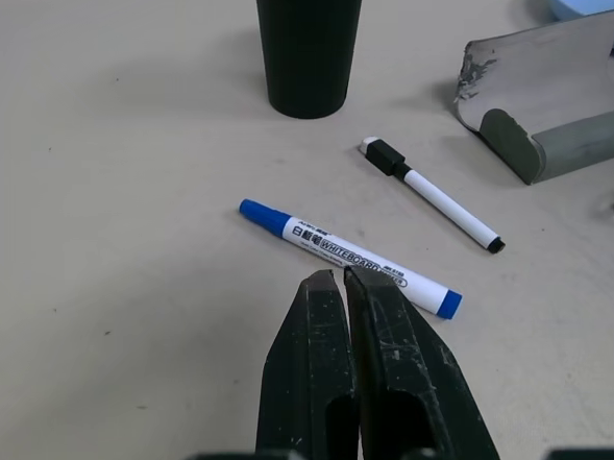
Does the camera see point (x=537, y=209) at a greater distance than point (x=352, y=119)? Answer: No.
